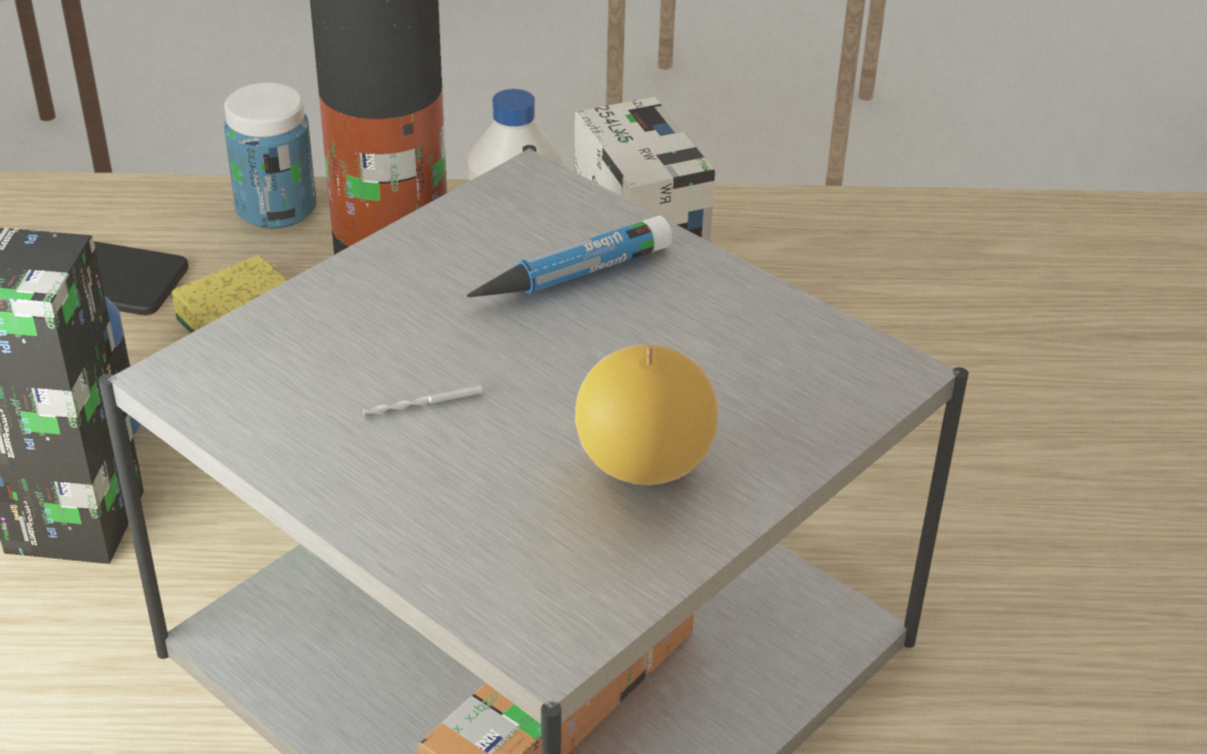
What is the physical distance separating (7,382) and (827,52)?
2.539 m

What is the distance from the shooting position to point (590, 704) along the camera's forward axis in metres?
0.960

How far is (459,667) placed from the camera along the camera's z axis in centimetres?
101.1

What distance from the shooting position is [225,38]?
10.937ft

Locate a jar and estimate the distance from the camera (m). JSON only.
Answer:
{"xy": [270, 155], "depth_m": 1.327}

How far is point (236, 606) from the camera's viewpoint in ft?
3.426

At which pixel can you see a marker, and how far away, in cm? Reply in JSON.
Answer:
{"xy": [581, 258], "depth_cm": 96.6}

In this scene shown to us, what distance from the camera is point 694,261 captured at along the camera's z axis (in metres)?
0.992

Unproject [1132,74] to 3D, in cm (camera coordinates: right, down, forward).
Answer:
(99.8, -57.0, 329.4)

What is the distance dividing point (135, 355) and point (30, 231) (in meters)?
0.248

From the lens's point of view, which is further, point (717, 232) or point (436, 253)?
point (717, 232)

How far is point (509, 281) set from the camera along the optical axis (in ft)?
3.121

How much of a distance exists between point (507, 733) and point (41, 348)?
1.116ft

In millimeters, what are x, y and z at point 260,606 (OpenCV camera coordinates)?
(-205, 137, 1045)

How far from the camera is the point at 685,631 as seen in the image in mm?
1025

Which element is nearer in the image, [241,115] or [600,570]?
[600,570]

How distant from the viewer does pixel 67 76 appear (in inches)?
126.35

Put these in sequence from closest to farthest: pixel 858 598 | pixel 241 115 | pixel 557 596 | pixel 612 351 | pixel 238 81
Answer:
pixel 557 596
pixel 612 351
pixel 858 598
pixel 241 115
pixel 238 81

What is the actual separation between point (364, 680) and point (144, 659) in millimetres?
137
